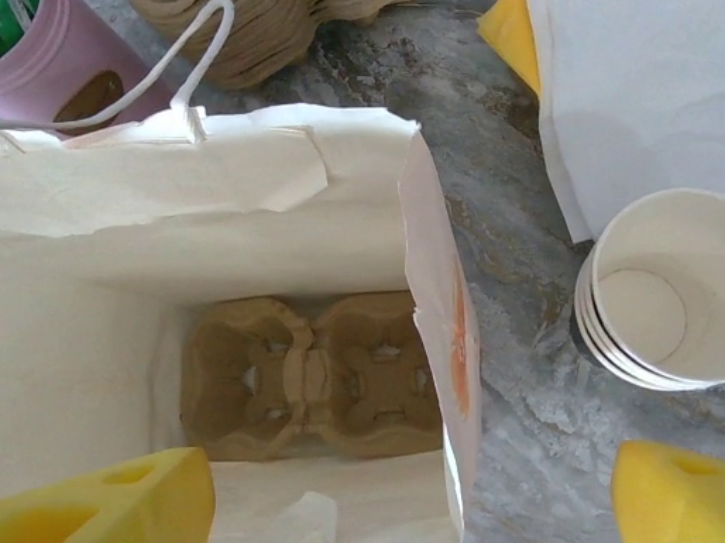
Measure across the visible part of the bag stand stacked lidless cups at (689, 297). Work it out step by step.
Actual size ~ 9.0 cm
Edges: (689, 189), (689, 389)
Size in the image = 389 - 189 = 200 px
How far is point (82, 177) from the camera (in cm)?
19.0
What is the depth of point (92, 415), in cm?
28.6
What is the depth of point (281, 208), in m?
0.22
